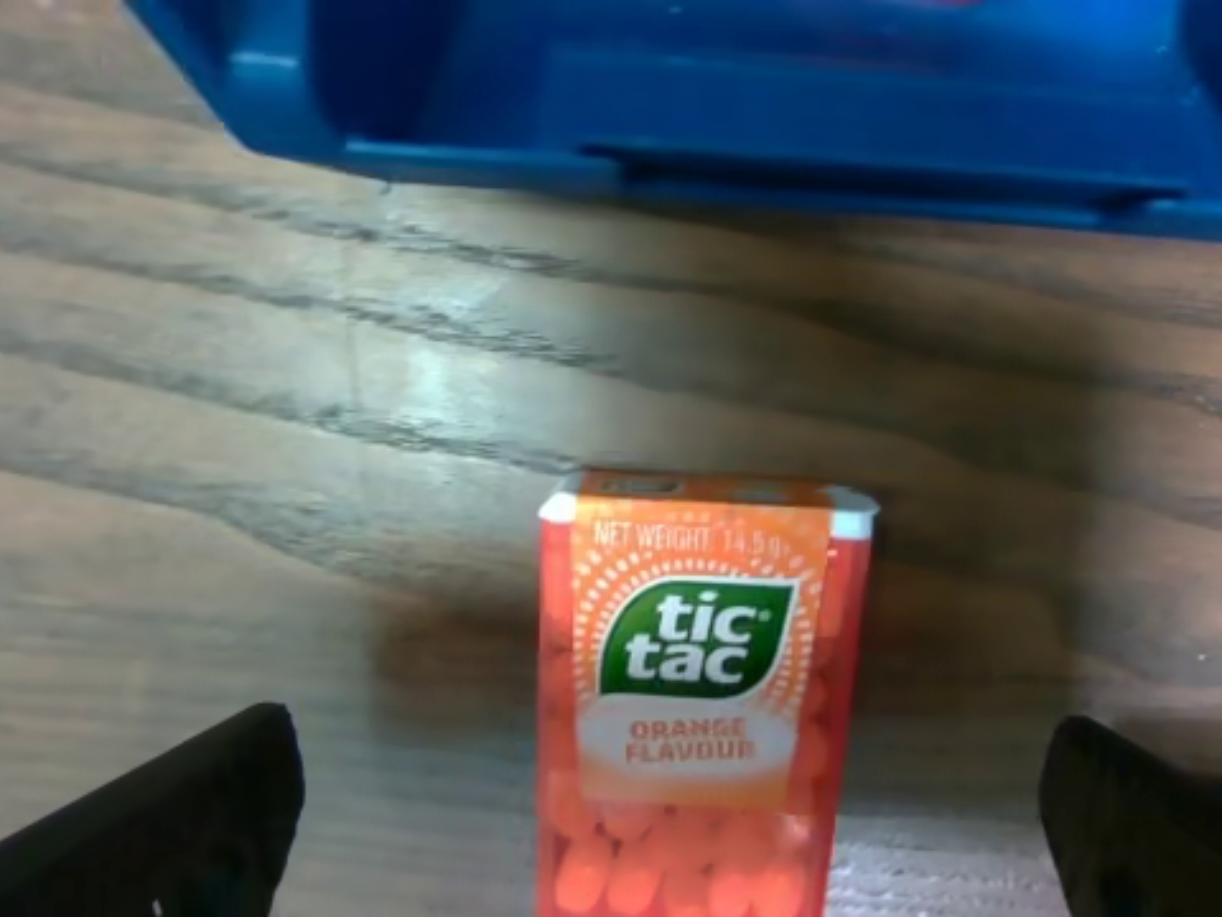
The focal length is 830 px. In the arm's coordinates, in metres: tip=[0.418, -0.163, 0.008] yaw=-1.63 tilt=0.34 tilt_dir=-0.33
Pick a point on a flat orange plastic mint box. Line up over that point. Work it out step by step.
Flat orange plastic mint box: pixel (696, 701)
Where the gripper would land: (655, 758)
Gap right in the picture ≈ 0.005 m
Gap up in the picture ≈ 0.008 m
Picture right, in the arm's axes = (cos(yaw), sin(yaw)) = (cos(-1.63), sin(-1.63)) = (-0.059, -0.998)
Picture up, in the arm's axes = (-sin(yaw), cos(yaw)) = (0.998, -0.059)
Move = gap right × picture right + gap up × picture up = 0.005 × (-0.059, -0.998) + 0.008 × (0.998, -0.059) = (0.008, -0.005) m
Target = tip + move = (0.418, -0.163) + (0.008, -0.005) = (0.426, -0.168) m
Distance to move = √(0.008² + (-0.005)²) = 0.009 m
Lined up before the move (within 0.02 m)? 0.009 < 0.02, so yes
